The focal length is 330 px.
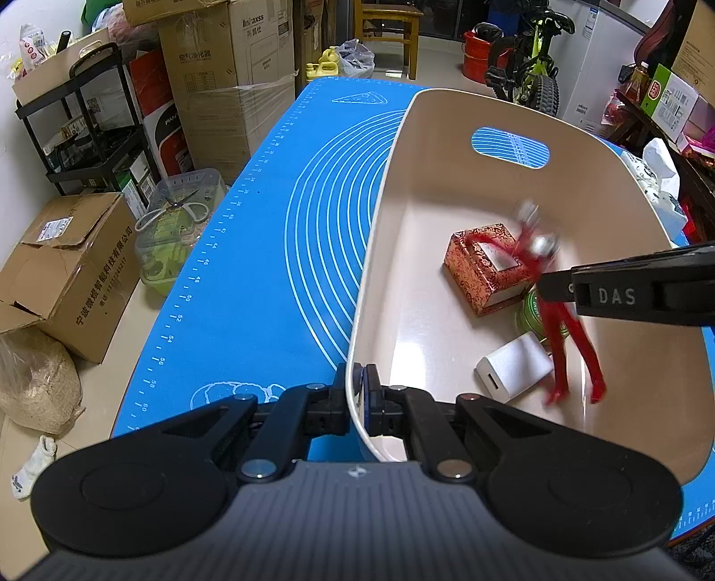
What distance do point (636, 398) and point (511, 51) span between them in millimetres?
1738

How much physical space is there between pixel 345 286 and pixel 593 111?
1581 millimetres

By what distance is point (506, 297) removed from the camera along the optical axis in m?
0.242

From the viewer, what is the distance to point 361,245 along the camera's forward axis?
0.300 metres

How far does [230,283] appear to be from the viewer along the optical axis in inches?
10.71

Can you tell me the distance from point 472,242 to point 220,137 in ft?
3.012

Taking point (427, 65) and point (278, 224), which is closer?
point (278, 224)

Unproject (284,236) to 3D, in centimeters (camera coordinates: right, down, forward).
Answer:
(-6.9, -5.1, 30.4)

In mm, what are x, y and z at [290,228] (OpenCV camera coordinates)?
(-65, -61, 310)

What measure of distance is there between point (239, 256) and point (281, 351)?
0.103m

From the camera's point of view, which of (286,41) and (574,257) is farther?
(286,41)

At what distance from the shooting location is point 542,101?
0.566 m

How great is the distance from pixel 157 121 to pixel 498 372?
3.544 ft

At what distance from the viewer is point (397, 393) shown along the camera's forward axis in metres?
0.102

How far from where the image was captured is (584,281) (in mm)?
125

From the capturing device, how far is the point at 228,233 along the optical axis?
0.306 metres

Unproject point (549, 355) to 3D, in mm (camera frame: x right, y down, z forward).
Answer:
(141, 47, 215)

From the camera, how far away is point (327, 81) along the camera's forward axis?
20.72 inches

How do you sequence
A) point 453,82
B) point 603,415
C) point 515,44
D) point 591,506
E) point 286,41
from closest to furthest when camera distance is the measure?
point 591,506 < point 603,415 < point 286,41 < point 515,44 < point 453,82

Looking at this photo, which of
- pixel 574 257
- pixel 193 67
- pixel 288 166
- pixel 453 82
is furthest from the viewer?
pixel 453 82

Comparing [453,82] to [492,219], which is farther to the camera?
[453,82]

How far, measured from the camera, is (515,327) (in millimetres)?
250

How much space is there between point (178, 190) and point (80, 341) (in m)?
0.472
